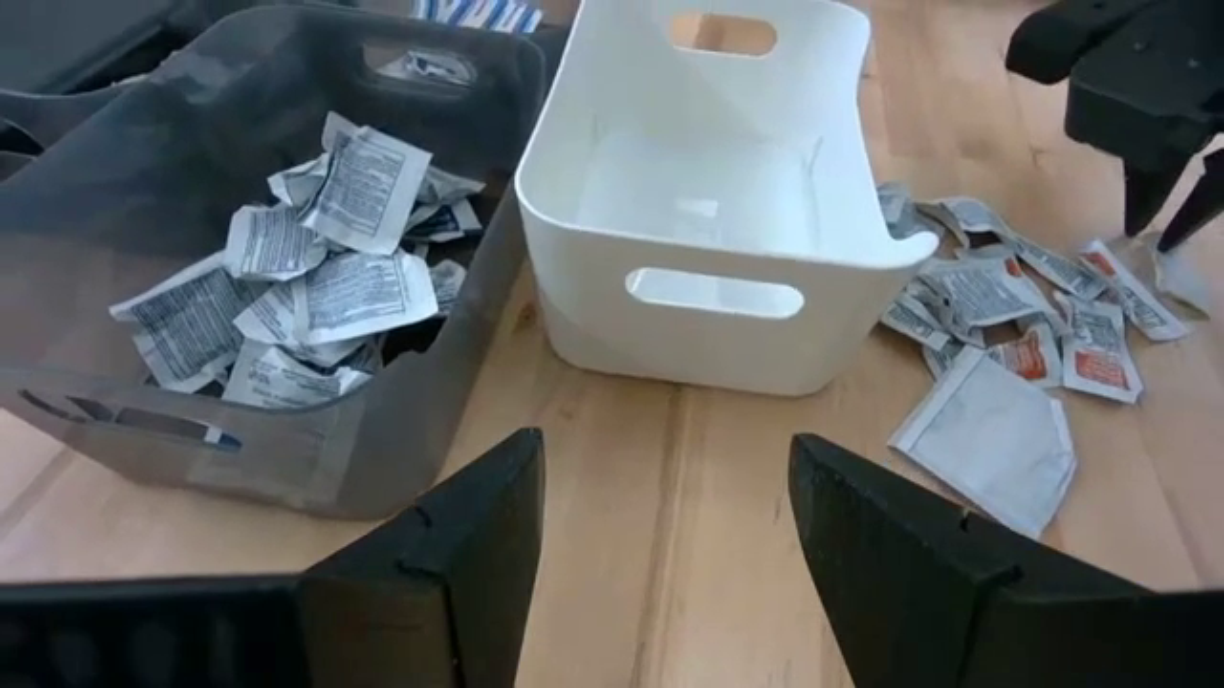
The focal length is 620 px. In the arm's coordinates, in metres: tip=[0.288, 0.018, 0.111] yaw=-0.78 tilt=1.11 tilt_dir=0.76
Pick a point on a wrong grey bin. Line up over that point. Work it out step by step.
Wrong grey bin: pixel (117, 207)
Spot straight below the gripper: (620, 676)
Gap right in the image ≈ -0.194 m
Gap up in the image ≈ 0.134 m
Image right, in the arm's axes = (cos(yaw), sin(yaw)) = (cos(-0.78), sin(-0.78)) = (0.711, -0.703)
Image up, in the arm's axes = (-sin(yaw), cos(yaw)) = (0.703, 0.711)
Move = gap right * image right + gap up * image up = -0.194 * (0.711, -0.703) + 0.134 * (0.703, 0.711) = (-0.044, 0.232) m
New position = tip + move = (0.288, 0.018) + (-0.044, 0.232) = (0.244, 0.250) m
Length of the move = sqrt((-0.044)^2 + 0.232^2) = 0.236 m
Lined up before moving (within 0.02 m)? 0.236 >= 0.02, so no
